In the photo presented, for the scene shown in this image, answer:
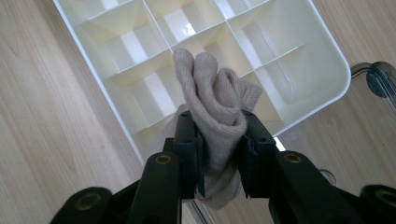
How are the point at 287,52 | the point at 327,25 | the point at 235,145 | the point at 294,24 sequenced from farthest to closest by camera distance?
the point at 327,25 > the point at 287,52 > the point at 294,24 > the point at 235,145

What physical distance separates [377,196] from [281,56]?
0.217m

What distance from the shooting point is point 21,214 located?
0.702 feet

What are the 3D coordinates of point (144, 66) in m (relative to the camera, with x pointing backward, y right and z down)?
(-0.203, -0.053, -0.045)

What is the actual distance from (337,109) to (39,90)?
360mm

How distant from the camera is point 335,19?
27.0 cm

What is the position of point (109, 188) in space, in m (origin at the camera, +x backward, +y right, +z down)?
(-0.225, -0.098, 0.085)

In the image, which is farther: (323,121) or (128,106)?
(323,121)

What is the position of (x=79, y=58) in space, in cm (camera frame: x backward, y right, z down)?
(-23.3, -13.6, -6.2)

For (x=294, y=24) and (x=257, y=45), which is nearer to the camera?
(x=294, y=24)

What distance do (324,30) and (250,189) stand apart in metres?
0.185

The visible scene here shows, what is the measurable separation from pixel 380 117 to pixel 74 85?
385mm

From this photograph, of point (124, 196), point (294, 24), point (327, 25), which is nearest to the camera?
point (124, 196)

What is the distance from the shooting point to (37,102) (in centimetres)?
22.4

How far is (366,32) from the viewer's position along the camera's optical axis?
10.77 inches

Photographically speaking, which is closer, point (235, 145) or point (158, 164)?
point (158, 164)

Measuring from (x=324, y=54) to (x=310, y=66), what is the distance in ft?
0.088

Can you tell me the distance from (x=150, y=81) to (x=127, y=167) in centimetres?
10.2

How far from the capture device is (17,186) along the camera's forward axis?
21.6 cm

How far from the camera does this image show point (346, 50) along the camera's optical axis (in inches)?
10.58

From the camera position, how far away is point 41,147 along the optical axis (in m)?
0.221

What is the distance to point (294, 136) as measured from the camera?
0.827ft

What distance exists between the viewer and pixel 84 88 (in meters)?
0.231
